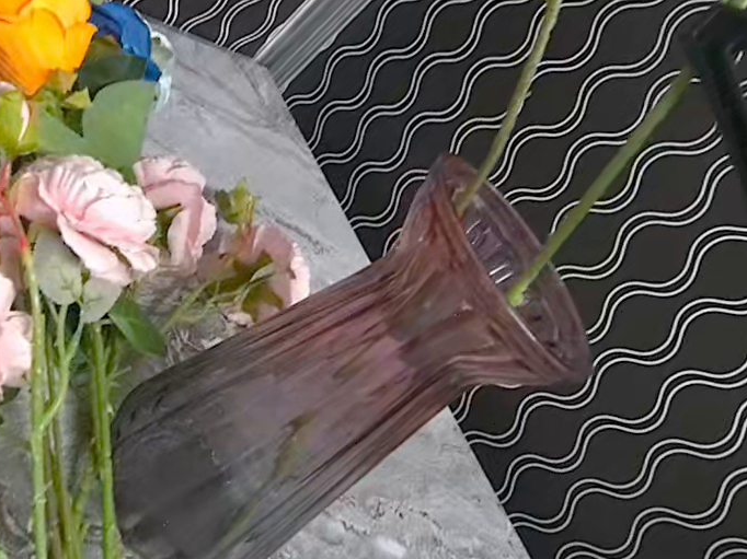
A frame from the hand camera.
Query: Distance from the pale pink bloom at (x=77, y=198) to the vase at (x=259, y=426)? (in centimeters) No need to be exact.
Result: It's about 12 centimeters.
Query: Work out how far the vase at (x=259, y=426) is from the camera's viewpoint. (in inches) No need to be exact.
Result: The depth is 12 inches.
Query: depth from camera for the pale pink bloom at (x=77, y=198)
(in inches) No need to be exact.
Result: It's roughly 12 inches from the lens.
